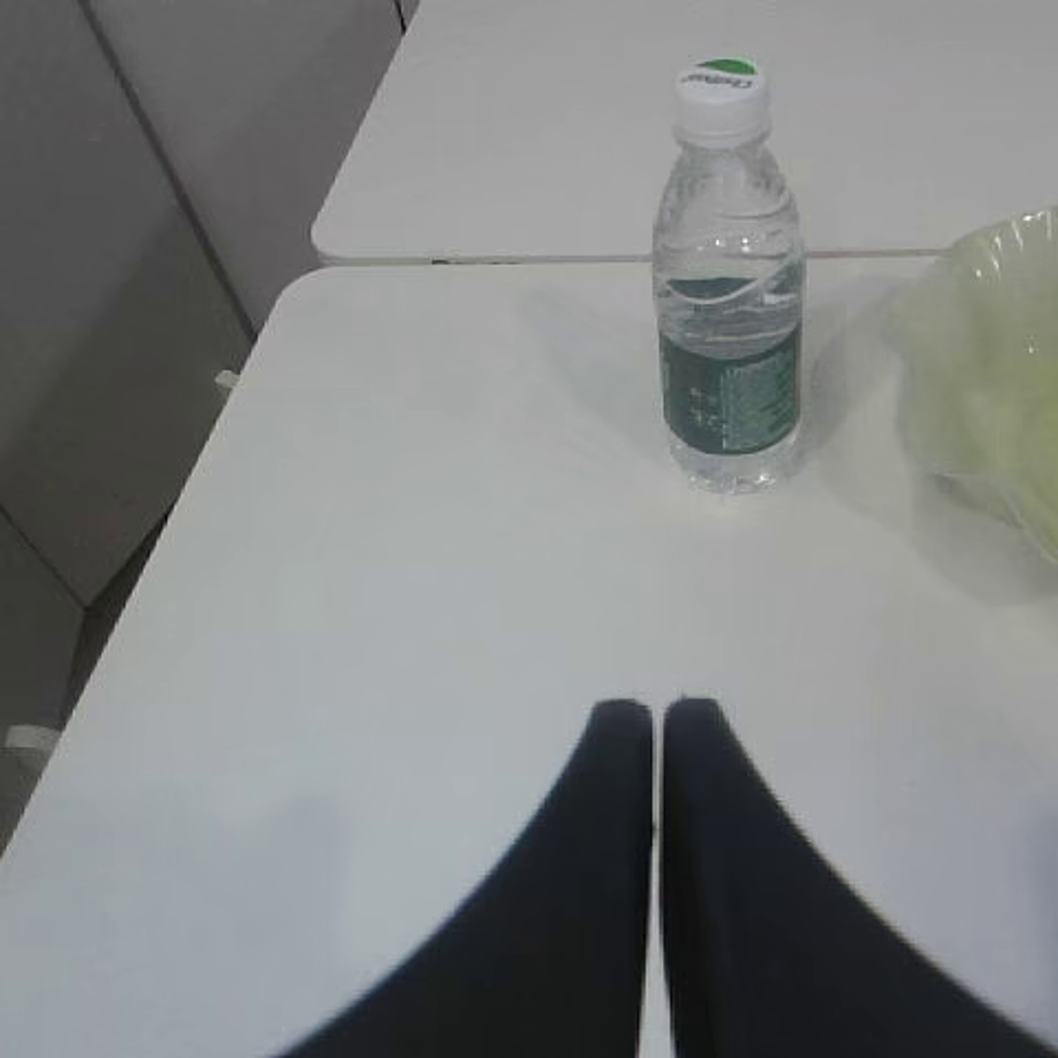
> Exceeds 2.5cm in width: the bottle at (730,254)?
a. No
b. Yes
b. Yes
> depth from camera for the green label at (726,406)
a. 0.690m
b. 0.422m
b. 0.422m
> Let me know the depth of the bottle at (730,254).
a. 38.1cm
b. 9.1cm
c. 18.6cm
a. 38.1cm
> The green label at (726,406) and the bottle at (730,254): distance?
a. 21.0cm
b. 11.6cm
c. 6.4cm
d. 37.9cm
c. 6.4cm
